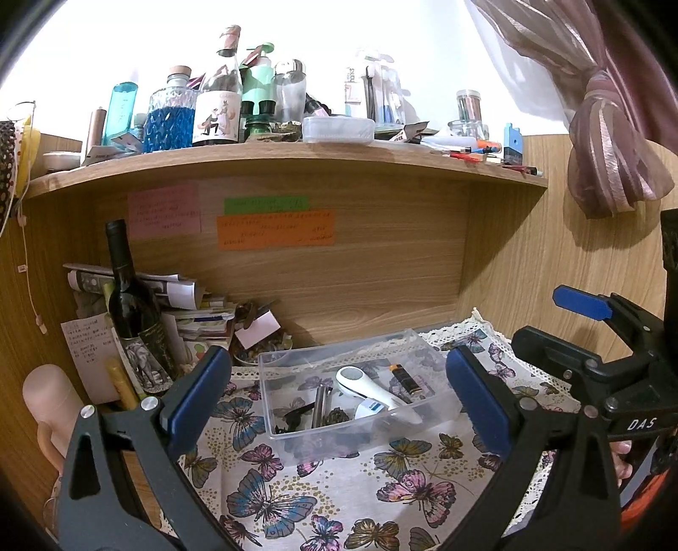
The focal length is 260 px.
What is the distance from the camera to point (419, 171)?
1.001ft

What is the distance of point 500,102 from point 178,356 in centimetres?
77.5

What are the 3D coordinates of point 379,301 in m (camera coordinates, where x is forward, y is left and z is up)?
(0.534, -0.084, -0.058)

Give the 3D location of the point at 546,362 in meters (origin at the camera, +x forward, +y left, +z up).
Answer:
(0.089, -0.099, -0.042)

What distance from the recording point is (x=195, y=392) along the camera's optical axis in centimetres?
7.3

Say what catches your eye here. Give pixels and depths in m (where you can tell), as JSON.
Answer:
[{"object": "clear plastic box", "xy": [271, 406]}, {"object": "pink mug", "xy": [46, 403]}, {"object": "butterfly cloth", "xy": [339, 491], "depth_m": 0.210}, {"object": "dark wine bottle", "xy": [135, 314], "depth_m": 0.231}]

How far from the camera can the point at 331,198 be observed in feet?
1.443

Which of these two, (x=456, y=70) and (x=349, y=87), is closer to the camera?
(x=349, y=87)

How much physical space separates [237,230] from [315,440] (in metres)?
0.338

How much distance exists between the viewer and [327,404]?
13.68 inches

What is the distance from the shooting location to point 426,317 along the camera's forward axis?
1.915 feet

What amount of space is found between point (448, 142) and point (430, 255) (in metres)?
0.286

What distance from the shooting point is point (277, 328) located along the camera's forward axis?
1.328 feet

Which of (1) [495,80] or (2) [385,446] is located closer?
(2) [385,446]

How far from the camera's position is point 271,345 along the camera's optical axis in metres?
0.409

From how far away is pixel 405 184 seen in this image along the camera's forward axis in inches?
18.52

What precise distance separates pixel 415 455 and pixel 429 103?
2.069 ft

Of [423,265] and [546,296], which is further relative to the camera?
[423,265]
